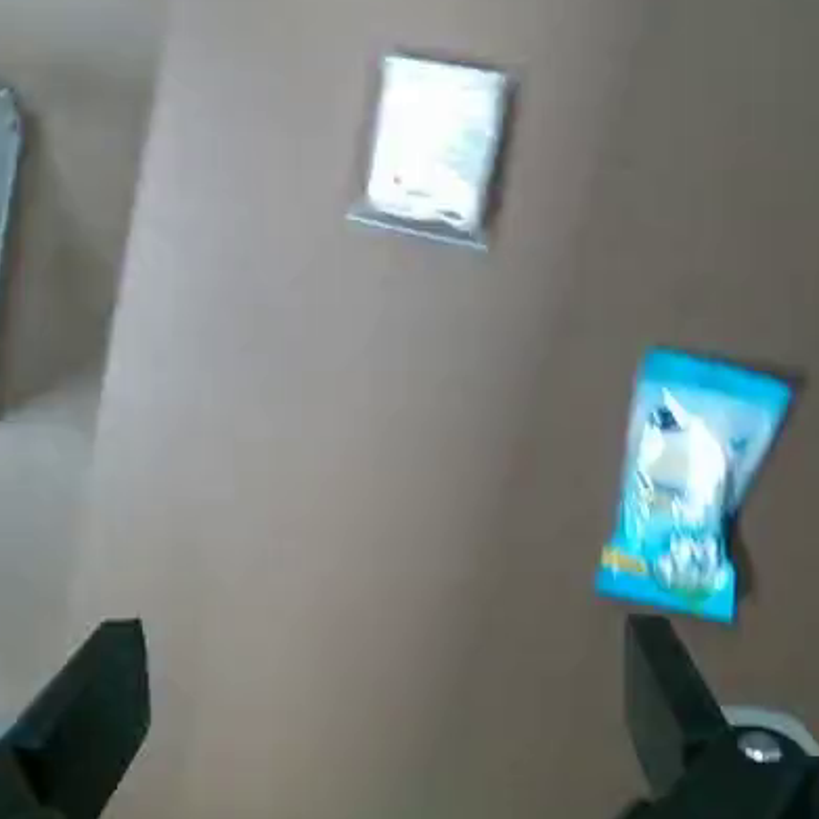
**Question:** wrist view, how much up or down to line the jaws with the gauze in centimeters? Roughly is fine. Answer in a sentence.
**Answer:** In the end effector frame, the vertical misalignment between the approach axis and the gauze is 13 centimetres up.

**Question:** depth of the gauze
In centimeters, please. Roughly is fine. Answer in a sentence.
**Answer:** From the look of it, the gauze is 52 centimetres from the camera.

